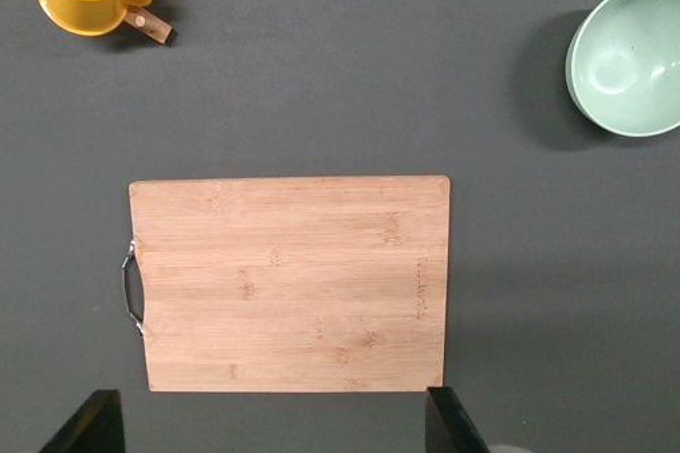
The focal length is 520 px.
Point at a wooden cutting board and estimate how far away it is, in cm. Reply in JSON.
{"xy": [287, 283], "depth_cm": 55.8}
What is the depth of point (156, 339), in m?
0.578
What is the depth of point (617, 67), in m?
0.506
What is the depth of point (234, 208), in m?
0.542
